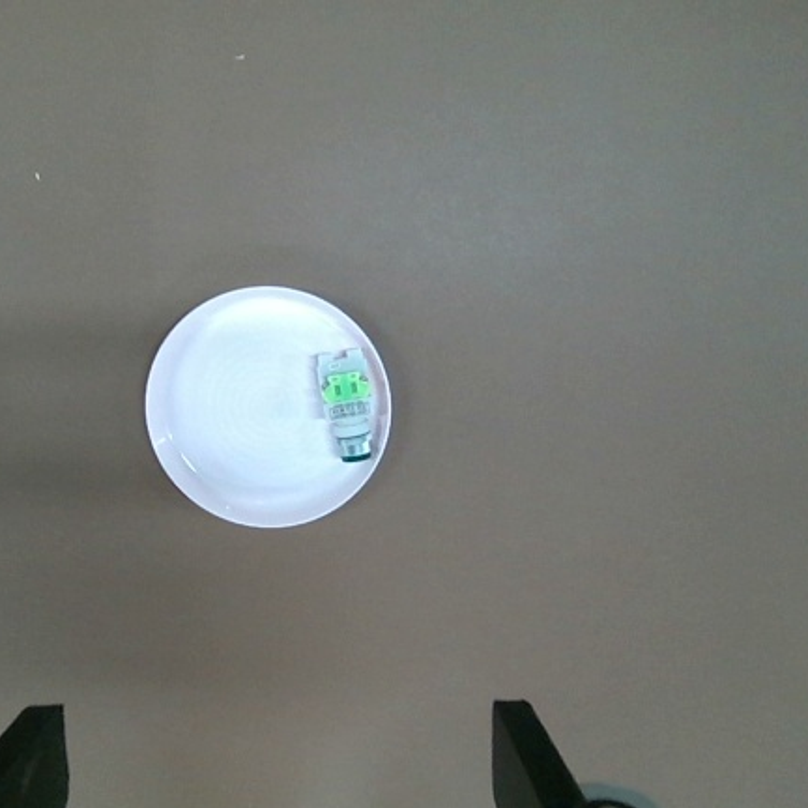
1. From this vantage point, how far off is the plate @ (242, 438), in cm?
approx. 56 centimeters
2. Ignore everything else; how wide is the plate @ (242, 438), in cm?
approx. 18 centimeters
